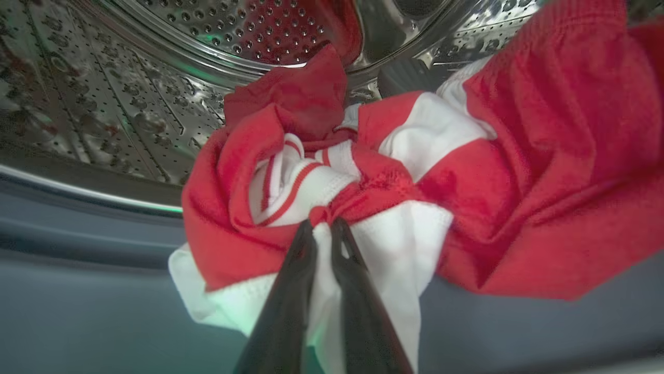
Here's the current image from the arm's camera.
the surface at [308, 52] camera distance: 33 cm.
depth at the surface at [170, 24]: 27 cm.
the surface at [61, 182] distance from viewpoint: 11 cm.
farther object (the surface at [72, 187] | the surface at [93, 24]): The surface at [93, 24].
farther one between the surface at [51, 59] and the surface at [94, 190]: The surface at [51, 59].
